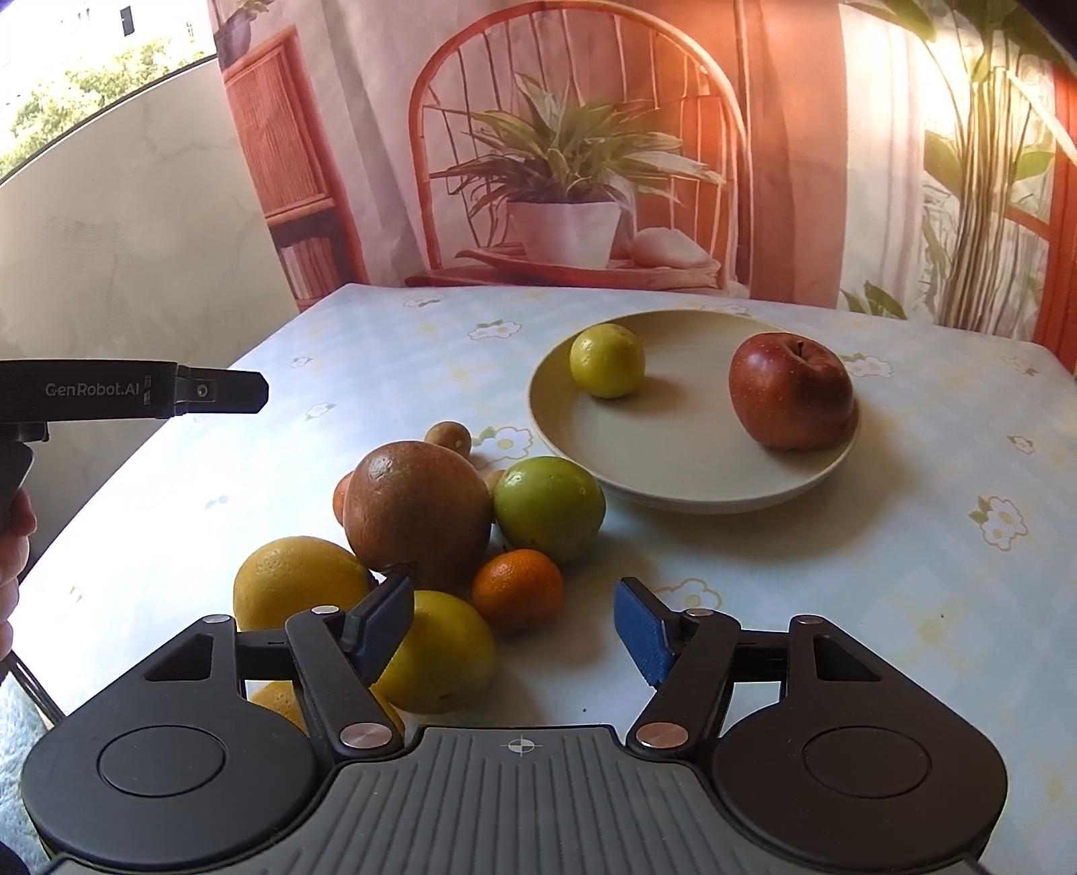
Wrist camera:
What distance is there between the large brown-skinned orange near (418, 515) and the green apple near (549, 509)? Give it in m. Around 0.051 m, point to point.
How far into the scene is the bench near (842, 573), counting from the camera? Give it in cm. That's 18.9 cm.
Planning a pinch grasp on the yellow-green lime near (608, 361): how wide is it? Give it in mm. That'd be about 46 mm.
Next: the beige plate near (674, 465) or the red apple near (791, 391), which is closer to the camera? The red apple, I think.
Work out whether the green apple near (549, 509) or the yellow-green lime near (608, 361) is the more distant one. I think the yellow-green lime.
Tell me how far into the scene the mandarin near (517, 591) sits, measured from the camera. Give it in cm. The mandarin near (517, 591) sits about 18.4 cm away.
